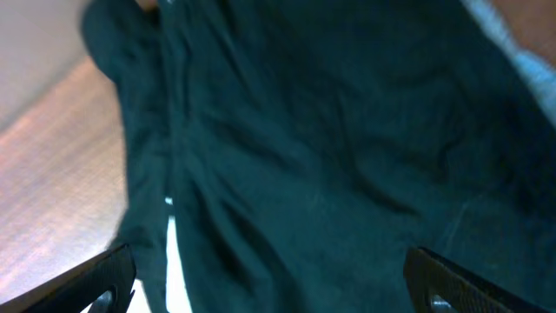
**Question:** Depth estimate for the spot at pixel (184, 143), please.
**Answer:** 26.5 centimetres

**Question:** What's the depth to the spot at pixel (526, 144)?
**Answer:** 23.1 centimetres

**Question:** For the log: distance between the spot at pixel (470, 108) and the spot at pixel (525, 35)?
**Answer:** 8.2 centimetres

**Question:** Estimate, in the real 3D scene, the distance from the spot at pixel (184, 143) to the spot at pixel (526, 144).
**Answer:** 29.5 centimetres

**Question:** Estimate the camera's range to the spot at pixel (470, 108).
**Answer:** 24.7 centimetres

